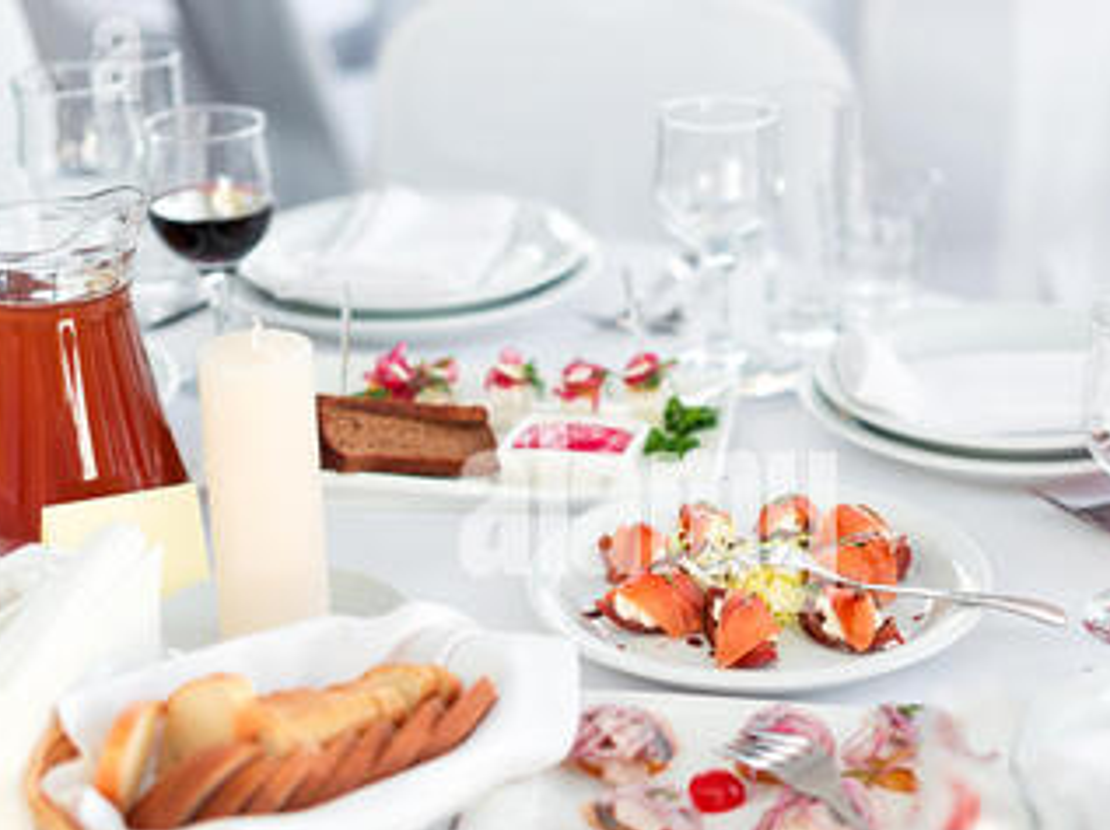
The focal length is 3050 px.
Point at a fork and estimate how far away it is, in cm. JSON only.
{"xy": [894, 590], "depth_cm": 164.3}
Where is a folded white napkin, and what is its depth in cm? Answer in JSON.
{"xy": [334, 660], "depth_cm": 151.0}
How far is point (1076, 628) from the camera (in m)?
1.67
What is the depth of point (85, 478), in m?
1.69
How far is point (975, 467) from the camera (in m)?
1.86
